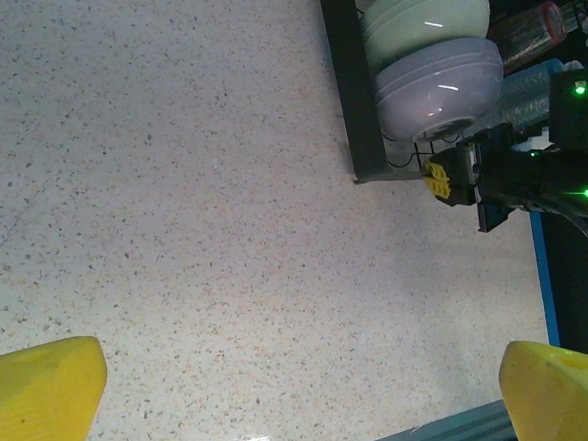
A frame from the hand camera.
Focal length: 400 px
Question: Which object lies further away from the lens, the spot at (452, 19) or the spot at (108, 124)?
Answer: the spot at (452, 19)

Question: Which object lies further away from the lens, the pale green bowl located at (423, 16) or the spot at (389, 136)?
Answer: the spot at (389, 136)

Question: Which object lies further away from the lens, the pink tumbler located at (529, 31) or the spot at (403, 6)?
Answer: the pink tumbler located at (529, 31)

Question: Which object lies further away from the lens, the spot at (205, 440) or the spot at (513, 357)?
Answer: the spot at (205, 440)

Question: I'd like the distance from the camera to the spot at (530, 194). (Unit: cm)
Answer: 36.3 centimeters

Question: Taking depth into account, what's the distance between the spot at (513, 357) and the pale green bowl located at (423, 16)? (Unit: cm)
Answer: 40.5 centimeters

Question: How far is the spot at (452, 19) to the pink tumbler located at (529, 31)? (Unit: cm)
Answer: 21.6 centimeters

